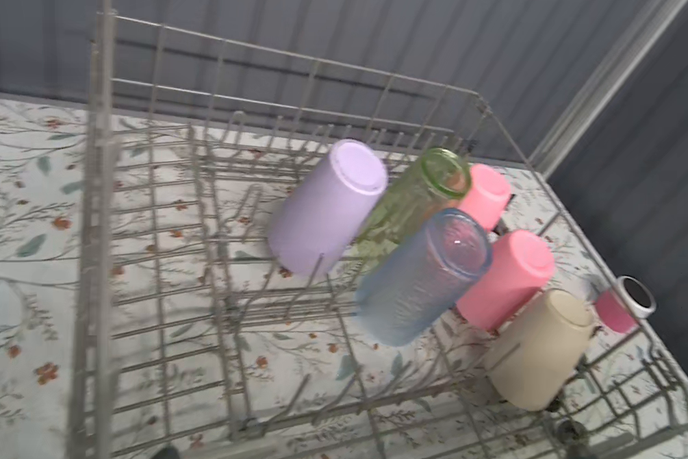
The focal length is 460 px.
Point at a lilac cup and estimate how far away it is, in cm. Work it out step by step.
Position in the image: (324, 217)
Endpoints: (282, 266), (373, 152)
Span in pixels = √((373 - 282)² + (266 - 152)²) = 146 px
Real span ≈ 14.5 cm
Depth = focal length · real span / span in pixels = 460 · 14.5 / 146 = 45.7 cm
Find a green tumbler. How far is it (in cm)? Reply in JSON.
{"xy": [413, 203], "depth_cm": 46.9}
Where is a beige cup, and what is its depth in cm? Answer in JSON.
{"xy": [543, 347], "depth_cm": 44.2}
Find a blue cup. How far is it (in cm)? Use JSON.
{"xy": [423, 286], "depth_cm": 40.9}
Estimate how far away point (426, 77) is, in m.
0.76
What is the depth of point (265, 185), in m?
0.61
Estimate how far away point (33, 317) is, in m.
0.39
